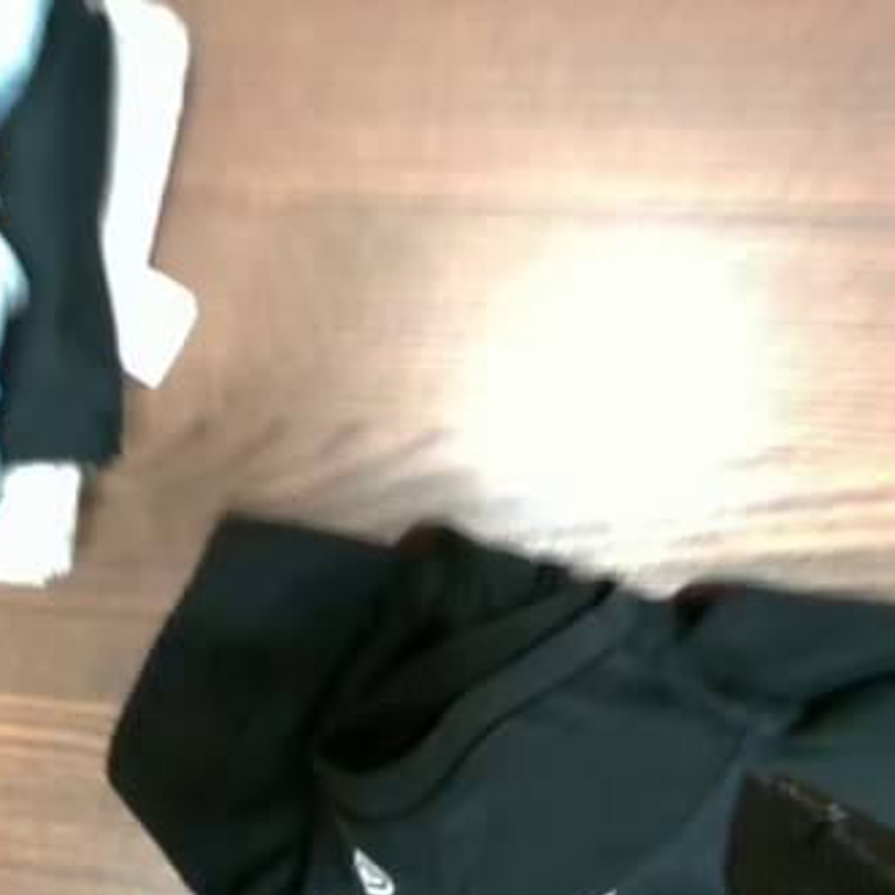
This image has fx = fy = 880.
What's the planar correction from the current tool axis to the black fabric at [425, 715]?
In the tool frame, pointing the fingers straight at the black fabric at [425, 715] calls for a shift of 0.043 metres to the right and 0.157 metres down.
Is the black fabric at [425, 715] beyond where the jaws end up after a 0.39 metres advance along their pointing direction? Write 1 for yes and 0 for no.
0
